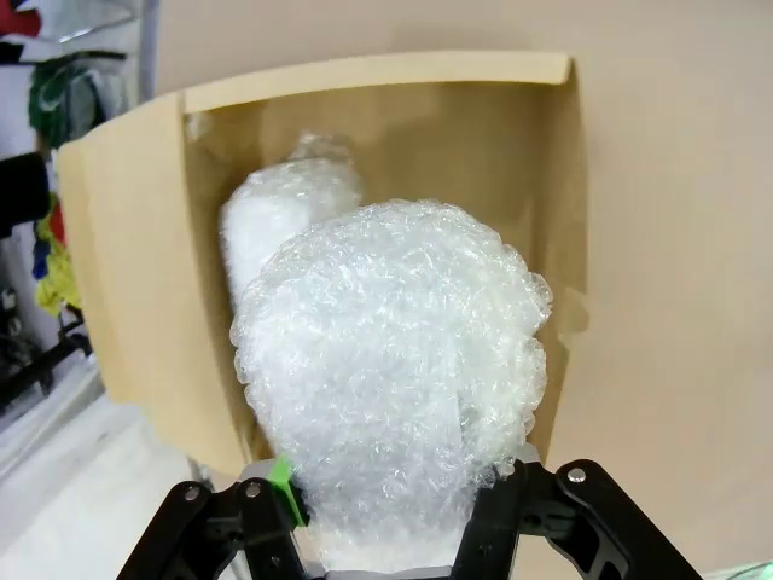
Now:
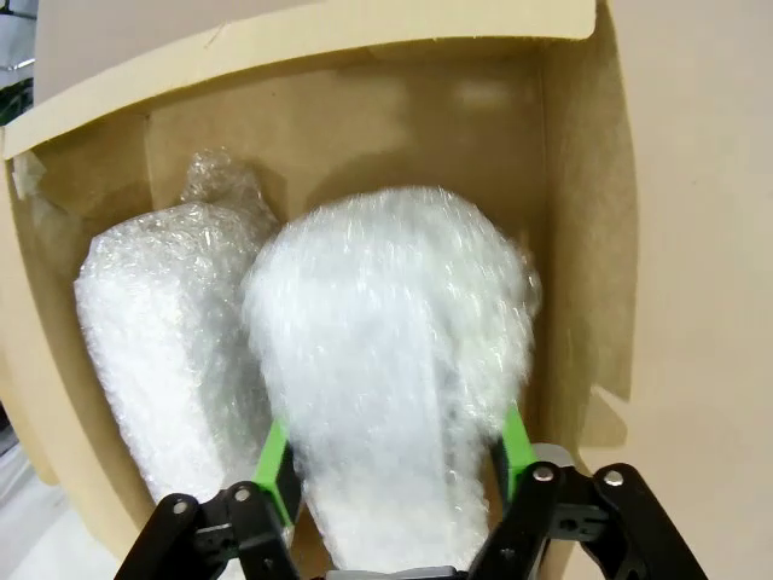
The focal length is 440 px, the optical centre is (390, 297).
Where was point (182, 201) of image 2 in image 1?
[288, 160]
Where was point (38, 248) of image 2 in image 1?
[195, 177]
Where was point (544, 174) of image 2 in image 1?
[543, 159]
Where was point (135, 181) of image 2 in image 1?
[252, 143]
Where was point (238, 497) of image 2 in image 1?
on the gripper
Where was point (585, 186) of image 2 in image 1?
[562, 163]
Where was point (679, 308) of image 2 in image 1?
[641, 261]
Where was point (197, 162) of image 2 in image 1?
[302, 133]
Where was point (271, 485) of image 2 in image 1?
on the gripper
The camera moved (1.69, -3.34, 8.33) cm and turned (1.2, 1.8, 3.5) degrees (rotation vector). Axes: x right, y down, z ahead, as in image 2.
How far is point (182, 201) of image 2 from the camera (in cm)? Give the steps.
Match in image 1: (288, 160)
Lens distortion: too large to triangulate
Depth ≈ 18.6 cm
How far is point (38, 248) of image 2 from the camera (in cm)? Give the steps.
Match in image 1: (195, 177)
Lens distortion: too large to triangulate
Depth ≈ 12.3 cm
